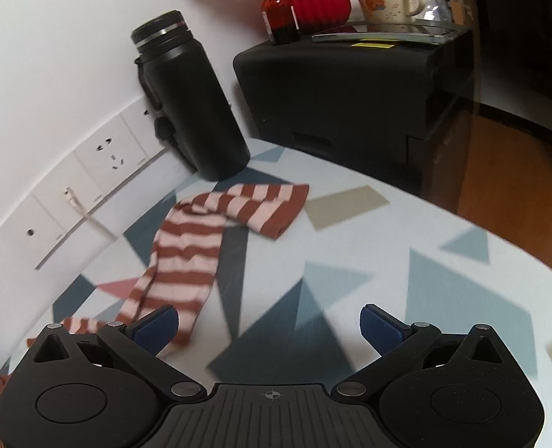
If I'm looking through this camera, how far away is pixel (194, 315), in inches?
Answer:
9.7
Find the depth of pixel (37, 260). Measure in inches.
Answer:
12.2
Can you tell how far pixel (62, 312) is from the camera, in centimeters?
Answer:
30.8
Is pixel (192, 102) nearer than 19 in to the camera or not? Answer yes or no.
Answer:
yes
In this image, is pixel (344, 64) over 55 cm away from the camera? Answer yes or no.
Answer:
no
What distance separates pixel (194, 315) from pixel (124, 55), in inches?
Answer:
14.3
